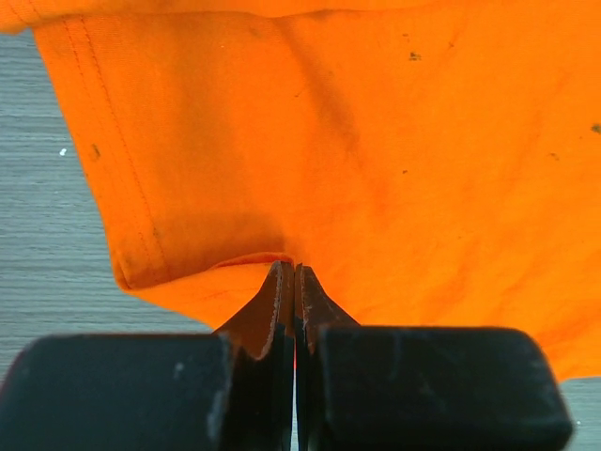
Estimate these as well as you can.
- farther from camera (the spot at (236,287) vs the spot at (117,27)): the spot at (236,287)
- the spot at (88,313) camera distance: 18.3 cm
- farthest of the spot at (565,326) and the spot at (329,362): the spot at (565,326)
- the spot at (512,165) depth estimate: 16.3 cm
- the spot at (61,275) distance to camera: 17.5 cm
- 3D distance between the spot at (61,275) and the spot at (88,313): 2.3 cm
